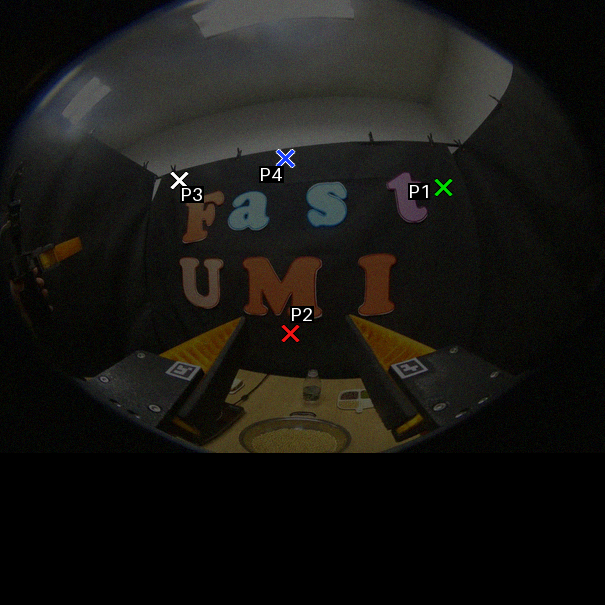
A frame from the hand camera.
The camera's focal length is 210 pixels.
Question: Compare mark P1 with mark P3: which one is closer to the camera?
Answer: mark P1

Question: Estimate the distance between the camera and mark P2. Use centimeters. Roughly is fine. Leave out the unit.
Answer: 70

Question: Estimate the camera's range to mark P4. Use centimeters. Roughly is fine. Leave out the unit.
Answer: 92

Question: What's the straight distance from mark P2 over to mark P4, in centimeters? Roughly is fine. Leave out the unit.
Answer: 89

